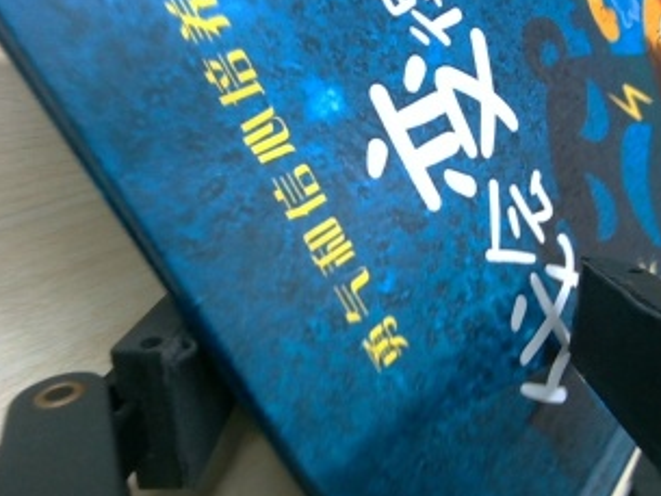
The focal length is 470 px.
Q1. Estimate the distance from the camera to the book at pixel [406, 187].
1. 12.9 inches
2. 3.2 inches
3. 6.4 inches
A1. 2.

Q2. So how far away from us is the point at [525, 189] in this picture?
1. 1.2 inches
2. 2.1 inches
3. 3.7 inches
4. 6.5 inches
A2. 3.

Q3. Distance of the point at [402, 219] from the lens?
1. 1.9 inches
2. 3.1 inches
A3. 2.

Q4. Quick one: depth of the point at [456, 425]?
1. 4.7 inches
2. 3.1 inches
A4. 2.

